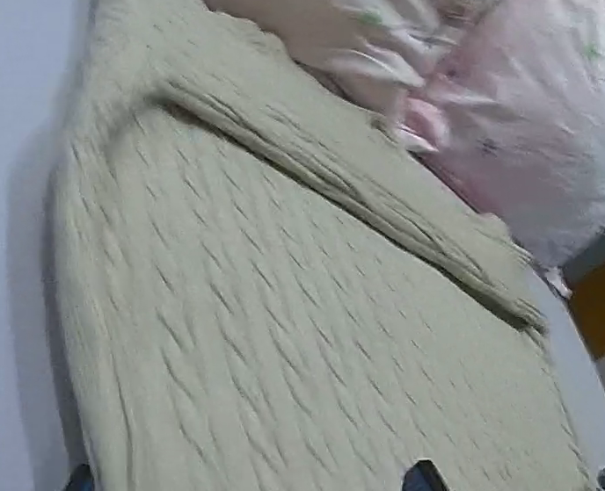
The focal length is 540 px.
Depth-wise, of the spot at x=163, y=79 and the spot at x=570, y=408, the nearer is the spot at x=163, y=79.
Seen from the camera, the spot at x=281, y=327 lies at a depth of 0.192 m.
The spot at x=548, y=472 appears at a camera distance of 0.326 m.
From the spot at x=570, y=408 to the spot at x=232, y=410 it is 0.444 m.
Between the spot at x=271, y=245 and the spot at x=232, y=410, the lens is nearest to the spot at x=232, y=410.
The real-world distance between the spot at x=163, y=79 and the spot at x=281, y=327 is approximately 0.118 m.
The real-world distance between the spot at x=385, y=315 and the spot at x=271, y=245 is approximately 0.076 m.
